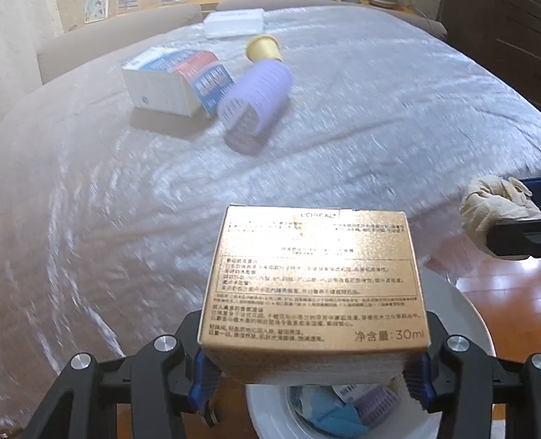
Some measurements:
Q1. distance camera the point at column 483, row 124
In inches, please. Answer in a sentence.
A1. The point at column 483, row 124 lies at roughly 9.2 inches from the camera.

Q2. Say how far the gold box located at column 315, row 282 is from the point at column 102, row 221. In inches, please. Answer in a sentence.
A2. The gold box located at column 315, row 282 and the point at column 102, row 221 sit about 6.6 inches from each other.

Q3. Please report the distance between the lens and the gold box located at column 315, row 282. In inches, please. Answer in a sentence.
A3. Measured from the camera, the gold box located at column 315, row 282 is 2.6 inches away.

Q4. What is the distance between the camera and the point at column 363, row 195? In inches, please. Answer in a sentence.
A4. From where the picture was taken, the point at column 363, row 195 is about 7.2 inches away.

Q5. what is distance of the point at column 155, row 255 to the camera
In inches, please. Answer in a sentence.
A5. The depth of the point at column 155, row 255 is 6.4 inches.

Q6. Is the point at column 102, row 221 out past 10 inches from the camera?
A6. No.

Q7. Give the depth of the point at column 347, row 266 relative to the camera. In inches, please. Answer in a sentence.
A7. From the viewpoint of this photo, the point at column 347, row 266 is 2.6 inches away.

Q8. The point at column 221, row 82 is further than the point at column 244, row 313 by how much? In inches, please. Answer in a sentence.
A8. The extra depth of the point at column 221, row 82 over the point at column 244, row 313 is 6.4 inches.

